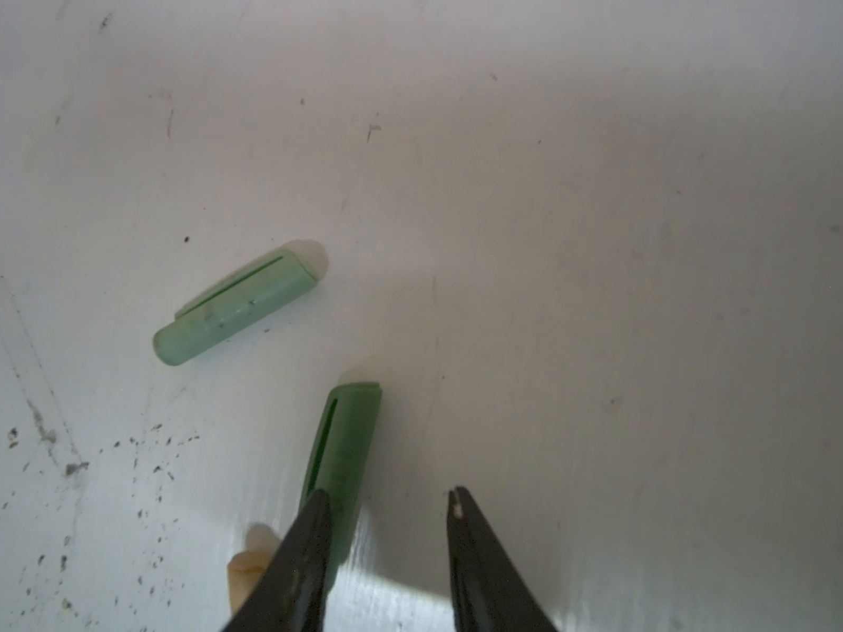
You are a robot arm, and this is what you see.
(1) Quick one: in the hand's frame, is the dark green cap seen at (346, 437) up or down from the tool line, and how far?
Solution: Up 13 mm.
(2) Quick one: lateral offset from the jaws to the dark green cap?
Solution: Left 11 mm.
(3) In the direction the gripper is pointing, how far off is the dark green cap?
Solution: 11 mm.
